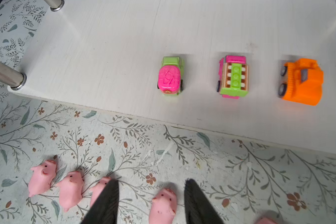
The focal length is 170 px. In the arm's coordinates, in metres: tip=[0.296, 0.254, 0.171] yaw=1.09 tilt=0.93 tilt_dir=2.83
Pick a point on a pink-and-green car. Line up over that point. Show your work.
Pink-and-green car: at (170, 77)
Where the gripper would land: (176, 181)
Error right in the image ≈ 0.011 m, after correcting for the viewing angle (in raw pixels, the point is left of the landing spot)
Error up in the image ≈ 0.098 m
Image right, in the arm's axes = (cos(yaw), sin(yaw)) = (cos(1.09), sin(1.09)) = (0.462, 0.887)
Image up, in the arm's axes = (-sin(yaw), cos(yaw)) = (-0.887, 0.462)
Move = error right × image right + error up × image up = 0.011 × (0.462, 0.887) + 0.098 × (-0.887, 0.462) = (-0.082, 0.055) m
Target = tip + move = (0.296, 0.254) + (-0.082, 0.055) = (0.214, 0.309) m
Distance to move = √((-0.082)² + 0.055²) = 0.099 m
Already lined up (within 0.02 m)? 0.099 ≥ 0.02, so no
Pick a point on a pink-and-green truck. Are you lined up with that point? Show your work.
Pink-and-green truck: at (233, 77)
Where the gripper would land: (176, 181)
Error right in the image ≈ 0.074 m
Error up in the image ≈ 0.090 m
Image right, in the arm's axes = (cos(yaw), sin(yaw)) = (cos(1.09), sin(1.09)) = (0.462, 0.887)
Image up, in the arm's axes = (-sin(yaw), cos(yaw)) = (-0.887, 0.462)
Move = error right × image right + error up × image up = 0.074 × (0.462, 0.887) + 0.090 × (-0.887, 0.462) = (-0.046, 0.107) m
Target = tip + move = (0.296, 0.254) + (-0.046, 0.107) = (0.250, 0.361) m
Distance to move = √((-0.046)² + 0.107²) = 0.116 m
Lined up (within 0.02 m)? 0.116 ≥ 0.02, so no
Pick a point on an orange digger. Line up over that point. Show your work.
Orange digger: at (301, 82)
Where the gripper would land: (176, 181)
Error right in the image ≈ 0.134 m
Error up in the image ≈ 0.080 m
Image right, in the arm's axes = (cos(yaw), sin(yaw)) = (cos(1.09), sin(1.09)) = (0.462, 0.887)
Image up, in the arm's axes = (-sin(yaw), cos(yaw)) = (-0.887, 0.462)
Move = error right × image right + error up × image up = 0.134 × (0.462, 0.887) + 0.080 × (-0.887, 0.462) = (-0.009, 0.156) m
Target = tip + move = (0.296, 0.254) + (-0.009, 0.156) = (0.287, 0.410) m
Distance to move = √((-0.009)² + 0.156²) = 0.156 m
Already lined up (within 0.02 m)? 0.156 ≥ 0.02, so no
